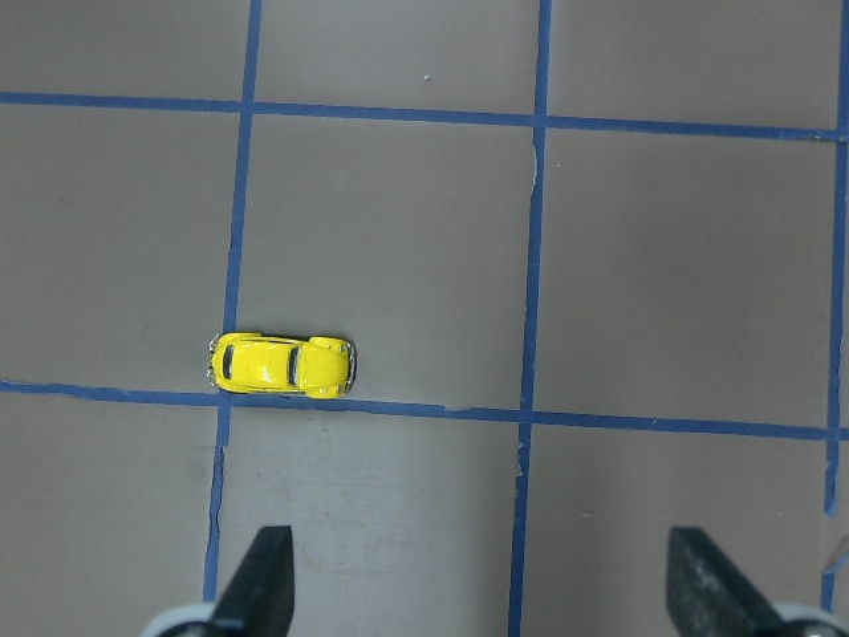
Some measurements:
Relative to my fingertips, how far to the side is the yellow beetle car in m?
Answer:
0.149 m left
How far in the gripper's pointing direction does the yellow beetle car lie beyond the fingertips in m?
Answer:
0.299 m
